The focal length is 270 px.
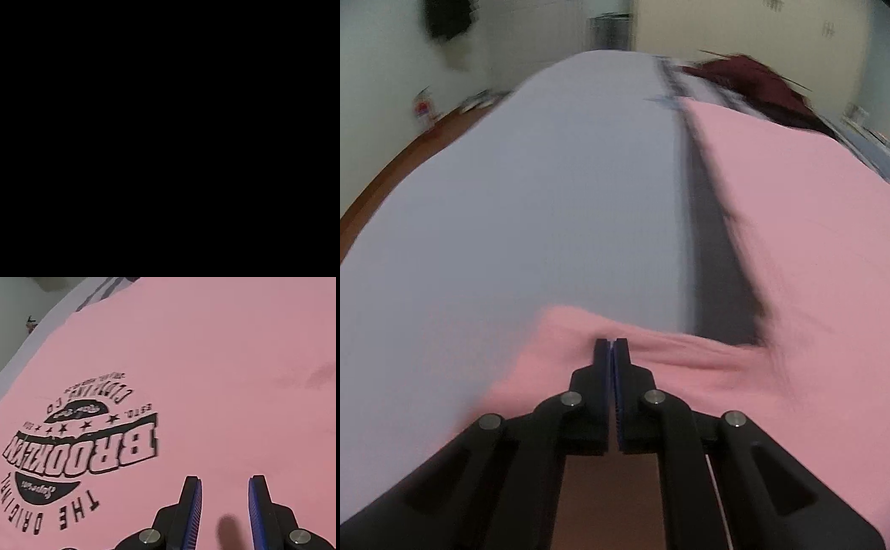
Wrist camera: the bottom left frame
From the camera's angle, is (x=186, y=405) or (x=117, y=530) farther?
(x=186, y=405)

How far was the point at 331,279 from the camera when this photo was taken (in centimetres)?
23.5

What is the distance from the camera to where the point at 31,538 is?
0.20 metres

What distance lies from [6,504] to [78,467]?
4.63 inches

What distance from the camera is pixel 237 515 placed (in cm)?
13.6

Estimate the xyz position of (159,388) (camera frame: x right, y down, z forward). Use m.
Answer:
(-0.008, -0.022, 0.243)

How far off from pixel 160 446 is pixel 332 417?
0.383 ft

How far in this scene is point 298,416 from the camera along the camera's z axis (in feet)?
0.51

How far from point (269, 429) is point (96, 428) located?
156mm

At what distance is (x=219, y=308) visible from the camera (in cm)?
29.5

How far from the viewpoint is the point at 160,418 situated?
0.704ft

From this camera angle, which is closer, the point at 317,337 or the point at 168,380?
the point at 317,337

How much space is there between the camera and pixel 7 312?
6.021 ft

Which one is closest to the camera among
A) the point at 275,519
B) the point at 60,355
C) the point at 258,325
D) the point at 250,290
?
the point at 275,519

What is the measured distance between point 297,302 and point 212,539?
22.8 centimetres

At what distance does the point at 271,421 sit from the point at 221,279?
0.28 metres

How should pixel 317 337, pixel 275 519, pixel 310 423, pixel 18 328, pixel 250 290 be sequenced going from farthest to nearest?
pixel 18 328 > pixel 250 290 > pixel 317 337 > pixel 310 423 > pixel 275 519

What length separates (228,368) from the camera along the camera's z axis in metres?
0.22

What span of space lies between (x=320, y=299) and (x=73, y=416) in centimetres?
28.0

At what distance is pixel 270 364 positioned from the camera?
19.6cm

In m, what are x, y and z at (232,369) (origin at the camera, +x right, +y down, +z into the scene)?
(0.051, -0.035, 0.213)

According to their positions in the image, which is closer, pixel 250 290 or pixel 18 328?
pixel 250 290

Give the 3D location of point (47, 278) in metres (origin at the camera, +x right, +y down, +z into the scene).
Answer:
(-1.178, -1.216, 2.144)
